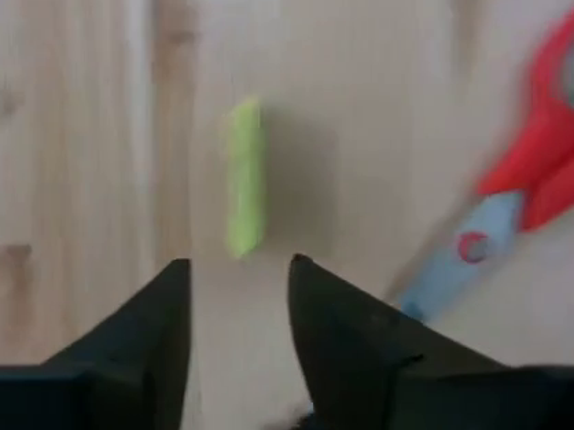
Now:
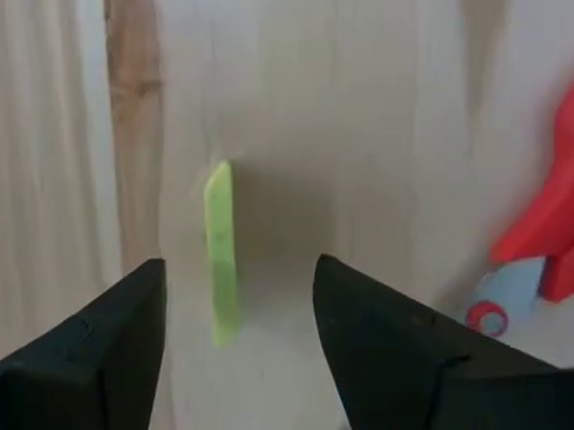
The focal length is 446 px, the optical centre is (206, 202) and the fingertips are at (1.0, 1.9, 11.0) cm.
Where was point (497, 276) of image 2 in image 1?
[481, 209]
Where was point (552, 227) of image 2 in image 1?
[528, 163]
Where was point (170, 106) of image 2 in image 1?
[203, 54]
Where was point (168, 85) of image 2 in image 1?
[201, 37]
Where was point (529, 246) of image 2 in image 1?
[508, 182]
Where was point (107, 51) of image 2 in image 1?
[151, 4]
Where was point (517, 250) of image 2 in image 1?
[498, 185]
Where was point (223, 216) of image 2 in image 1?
[242, 146]
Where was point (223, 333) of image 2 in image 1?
[243, 248]
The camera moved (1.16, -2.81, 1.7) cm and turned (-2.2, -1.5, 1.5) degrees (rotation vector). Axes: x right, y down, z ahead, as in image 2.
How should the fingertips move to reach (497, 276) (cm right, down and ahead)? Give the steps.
Same point in image 1: (481, 209)
Lens distortion: small
Without the rotation = (481, 209) rotated by (2.2, 1.5, -1.5) degrees = (497, 184)
Parallax in y = 184 - 276 = -92 px
Pixels from centre = 184 - 202 = -18 px
Depth = (focal length * move down - pixels from centre * move ahead) / parallax = (446 * (-2.81) - (-18) * 1.7) / (-92) = (-1253.26 - (-30.6)) / (-92) = -1222.66 / (-92) = 13.3 cm
Right of the camera = (x - centre x) * depth / focal length = (497 - 206) * 13.3 / 446 = 8.7 cm
Down from the camera = (y - centre y) * depth / focal length = (276 - 202) * 13.3 / 446 = 2.2 cm
Offset = (right, down, depth) - fingertips = (8.7, 2.2, 13.3) - (1.0, 1.9, 11.0) = (7.7, 0.3, 2.3) cm
Between the fingers? no
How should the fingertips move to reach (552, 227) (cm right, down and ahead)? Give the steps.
Same point in image 1: (528, 163)
Lens distortion: small
Without the rotation = (528, 163) rotated by (2.2, 1.5, -1.5) degrees = (546, 136)
Parallax in y = 136 - 227 = -91 px
Pixels from centre = 136 - 202 = -66 px
Depth = (focal length * move down - pixels from centre * move ahead) / parallax = (446 * (-2.81) - (-66) * 1.7) / (-91) = (-1253.26 - (-112.2)) / (-91) = -1141.06 / (-91) = 12.5 cm
Right of the camera = (x - centre x) * depth / focal length = (552 - 206) * 12.5 / 446 = 9.7 cm
Down from the camera = (y - centre y) * depth / focal length = (227 - 202) * 12.5 / 446 = 0.7 cm
Offset = (right, down, depth) - fingertips = (9.7, 0.7, 12.5) - (1.0, 1.9, 11.0) = (8.7, -1.2, 1.5) cm
Between the fingers? no
